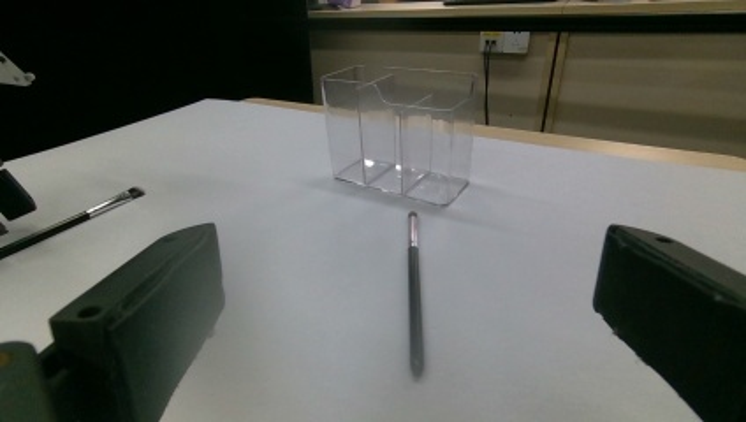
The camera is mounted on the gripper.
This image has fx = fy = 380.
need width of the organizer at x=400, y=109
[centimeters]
13.2 cm

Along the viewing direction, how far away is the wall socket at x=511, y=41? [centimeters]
136.7 cm

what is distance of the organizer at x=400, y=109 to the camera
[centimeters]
30.5 cm

